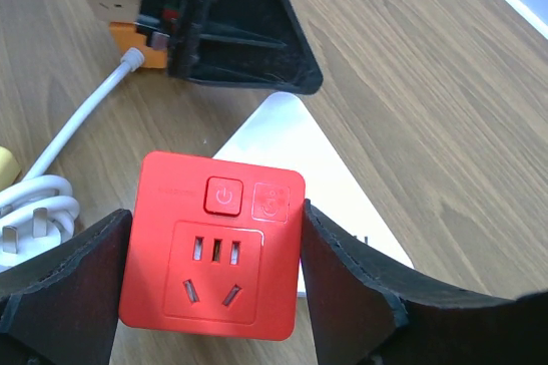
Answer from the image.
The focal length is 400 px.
Query: If a sorter got both items wrong, which would it have put in the 'large' bin: the red cube socket located at (212, 265) or the power button located at (223, 195)?
Result: The power button.
Query: If a camera's view just spans the power button located at (223, 195), would the red cube socket located at (212, 265) at that same distance fit inside it too?
Result: No.
